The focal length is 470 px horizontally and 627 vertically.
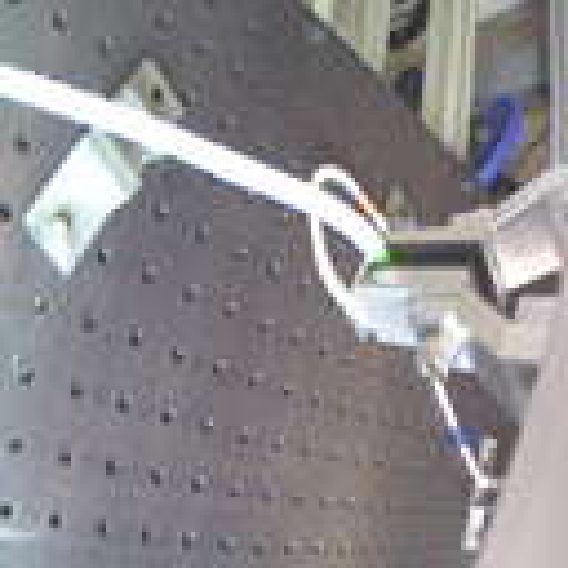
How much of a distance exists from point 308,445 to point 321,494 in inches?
1.19

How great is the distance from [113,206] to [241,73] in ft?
0.327

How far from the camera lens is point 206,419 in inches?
9.81

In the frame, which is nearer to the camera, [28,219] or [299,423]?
[28,219]

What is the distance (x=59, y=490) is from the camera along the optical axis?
0.656ft

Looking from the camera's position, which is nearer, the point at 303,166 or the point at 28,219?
the point at 28,219

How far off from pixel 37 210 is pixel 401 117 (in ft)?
0.894

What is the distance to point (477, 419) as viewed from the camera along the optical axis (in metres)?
0.429

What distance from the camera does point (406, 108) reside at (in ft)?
1.174

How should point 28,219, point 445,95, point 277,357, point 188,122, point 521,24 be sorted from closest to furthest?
1. point 28,219
2. point 188,122
3. point 277,357
4. point 445,95
5. point 521,24

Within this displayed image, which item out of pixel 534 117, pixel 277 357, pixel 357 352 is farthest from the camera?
pixel 534 117

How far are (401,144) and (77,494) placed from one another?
29.2cm

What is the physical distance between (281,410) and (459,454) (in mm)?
220

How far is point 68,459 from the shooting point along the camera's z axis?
20.6 centimetres

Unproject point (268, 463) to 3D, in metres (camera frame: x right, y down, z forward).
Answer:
(-0.007, 0.082, 0.275)

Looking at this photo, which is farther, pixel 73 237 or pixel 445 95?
pixel 445 95

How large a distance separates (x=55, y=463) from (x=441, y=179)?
1.112ft

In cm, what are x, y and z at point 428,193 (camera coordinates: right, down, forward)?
(12.4, -5.7, 37.5)

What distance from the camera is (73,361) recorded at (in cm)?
20.5

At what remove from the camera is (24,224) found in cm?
19.1

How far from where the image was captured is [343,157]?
31.4 cm

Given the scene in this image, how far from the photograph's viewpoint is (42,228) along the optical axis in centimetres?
19.4

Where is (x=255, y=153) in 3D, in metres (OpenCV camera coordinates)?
(-0.015, -0.057, 0.269)
